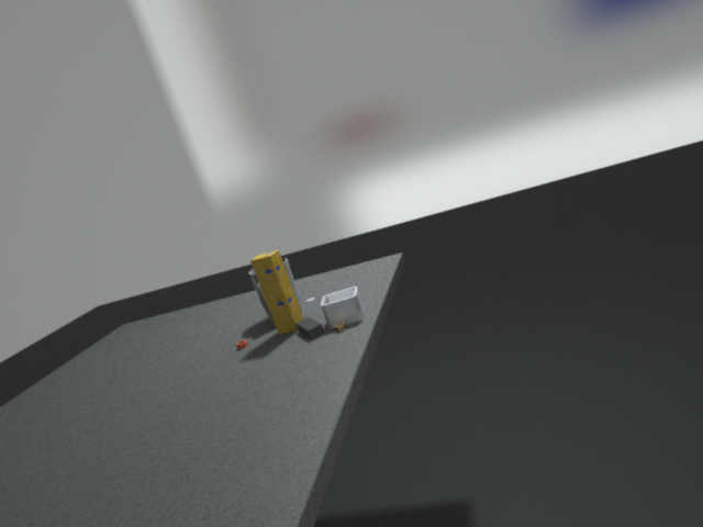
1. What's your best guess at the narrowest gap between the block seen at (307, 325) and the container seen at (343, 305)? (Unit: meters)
about 0.015 meters
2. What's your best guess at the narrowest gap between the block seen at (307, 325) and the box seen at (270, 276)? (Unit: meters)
about 0.010 meters
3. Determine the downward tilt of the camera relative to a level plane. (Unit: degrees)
about 14 deg
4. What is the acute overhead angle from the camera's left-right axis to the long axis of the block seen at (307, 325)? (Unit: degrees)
about 64 deg
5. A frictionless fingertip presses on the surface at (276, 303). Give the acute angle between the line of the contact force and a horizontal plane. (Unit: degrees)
about 0 deg
